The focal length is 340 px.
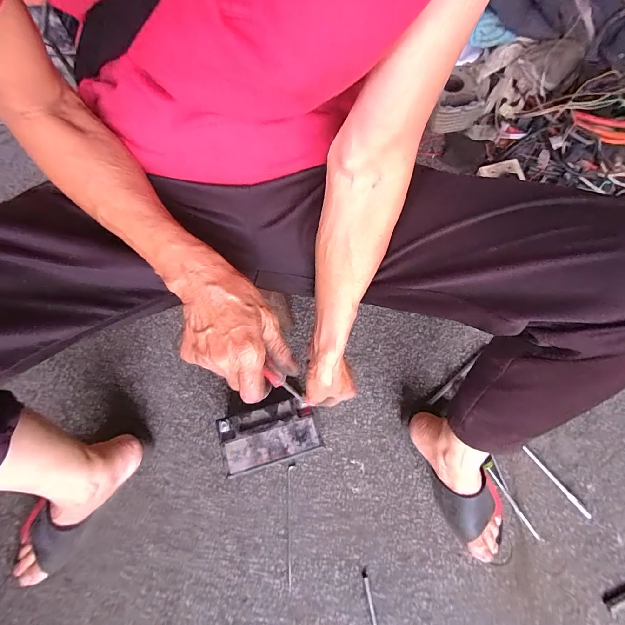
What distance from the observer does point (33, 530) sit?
463 mm

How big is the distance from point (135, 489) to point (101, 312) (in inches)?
15.28

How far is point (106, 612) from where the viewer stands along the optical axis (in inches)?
19.05

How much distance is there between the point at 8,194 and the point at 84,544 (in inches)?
28.58

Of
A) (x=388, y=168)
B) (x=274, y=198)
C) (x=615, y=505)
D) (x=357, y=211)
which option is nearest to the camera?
(x=388, y=168)

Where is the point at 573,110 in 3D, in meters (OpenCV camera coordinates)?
(0.586, -0.454, 0.756)

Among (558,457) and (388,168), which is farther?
(558,457)

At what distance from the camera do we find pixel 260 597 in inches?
19.54

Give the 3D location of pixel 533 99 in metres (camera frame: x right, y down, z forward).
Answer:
(0.508, -0.489, 0.774)

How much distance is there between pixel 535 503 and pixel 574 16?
3.398ft

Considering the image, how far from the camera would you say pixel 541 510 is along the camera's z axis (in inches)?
21.73

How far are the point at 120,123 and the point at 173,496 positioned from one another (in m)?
0.52

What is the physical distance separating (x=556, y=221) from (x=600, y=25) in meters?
0.93

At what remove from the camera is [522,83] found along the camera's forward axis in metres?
0.78

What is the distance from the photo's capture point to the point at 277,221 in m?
0.36

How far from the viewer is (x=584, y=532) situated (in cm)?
54.2

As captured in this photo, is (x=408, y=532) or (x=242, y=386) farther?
(x=408, y=532)

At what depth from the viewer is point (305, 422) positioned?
0.50m

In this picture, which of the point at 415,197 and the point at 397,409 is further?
the point at 397,409

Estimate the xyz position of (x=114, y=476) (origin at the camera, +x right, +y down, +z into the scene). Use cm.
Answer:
(-27.3, 22.6, 46.4)

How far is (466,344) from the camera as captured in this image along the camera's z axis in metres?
0.65

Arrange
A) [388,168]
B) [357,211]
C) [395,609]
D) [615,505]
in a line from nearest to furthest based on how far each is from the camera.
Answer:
[388,168] → [357,211] → [395,609] → [615,505]

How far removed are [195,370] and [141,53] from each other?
0.48m
